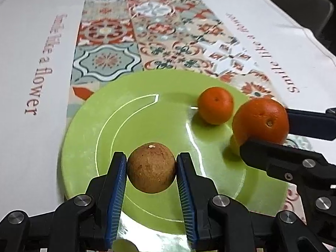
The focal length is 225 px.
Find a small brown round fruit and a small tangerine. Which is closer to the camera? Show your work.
Small brown round fruit: pixel (151, 172), depth ≈ 10.9 cm
Small tangerine: pixel (215, 106), depth ≈ 22.2 cm
Comparison: 10.9 < 22.2
Closer: small brown round fruit
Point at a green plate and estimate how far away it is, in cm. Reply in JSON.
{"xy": [154, 116], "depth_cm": 24.1}
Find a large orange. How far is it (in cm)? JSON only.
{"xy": [260, 124], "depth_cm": 12.2}
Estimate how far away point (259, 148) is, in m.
0.116
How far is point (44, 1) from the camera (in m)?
0.487
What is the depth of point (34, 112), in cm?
24.1
